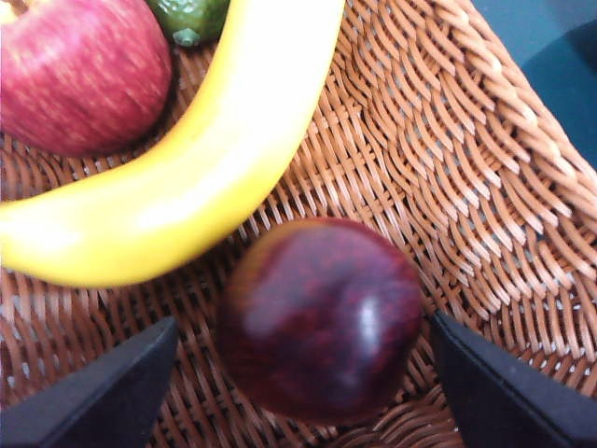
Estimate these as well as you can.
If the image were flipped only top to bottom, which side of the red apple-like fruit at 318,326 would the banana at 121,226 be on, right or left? Left.
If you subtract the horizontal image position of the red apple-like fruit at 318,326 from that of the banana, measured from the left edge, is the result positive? No.
